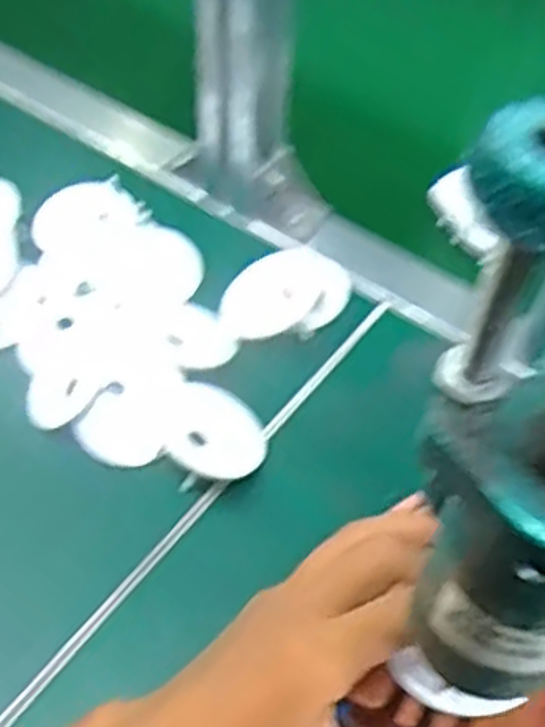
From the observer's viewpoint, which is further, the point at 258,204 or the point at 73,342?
the point at 258,204

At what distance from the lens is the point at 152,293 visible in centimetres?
56.3

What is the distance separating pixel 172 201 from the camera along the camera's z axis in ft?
1.893

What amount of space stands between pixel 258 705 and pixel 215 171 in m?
0.366

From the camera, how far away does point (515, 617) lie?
21.2 cm

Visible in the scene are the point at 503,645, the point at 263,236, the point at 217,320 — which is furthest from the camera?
the point at 263,236

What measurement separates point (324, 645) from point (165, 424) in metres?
0.199

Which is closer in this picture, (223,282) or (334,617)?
(334,617)

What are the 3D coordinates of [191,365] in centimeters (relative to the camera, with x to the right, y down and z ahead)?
(-4.6, 0.2, 51.8)

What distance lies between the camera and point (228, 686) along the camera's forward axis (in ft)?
1.088

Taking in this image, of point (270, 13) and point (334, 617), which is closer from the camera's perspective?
point (334, 617)

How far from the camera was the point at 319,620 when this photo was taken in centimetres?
32.5

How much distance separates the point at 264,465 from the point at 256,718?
19.0cm

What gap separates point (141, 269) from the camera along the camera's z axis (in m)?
0.568

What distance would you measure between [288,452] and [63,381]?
0.129 m

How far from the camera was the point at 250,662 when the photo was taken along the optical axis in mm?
334

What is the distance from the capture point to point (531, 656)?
226 millimetres

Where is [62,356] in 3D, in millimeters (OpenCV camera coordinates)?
(-118, -4, 511)

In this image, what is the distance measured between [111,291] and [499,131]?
0.441m

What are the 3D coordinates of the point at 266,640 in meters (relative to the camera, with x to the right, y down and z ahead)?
(-0.002, 0.103, 0.335)

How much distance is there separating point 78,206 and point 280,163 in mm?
129

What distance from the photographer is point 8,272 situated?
21.76 inches

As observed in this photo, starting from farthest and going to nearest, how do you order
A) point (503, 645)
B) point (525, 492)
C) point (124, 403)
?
point (124, 403)
point (503, 645)
point (525, 492)
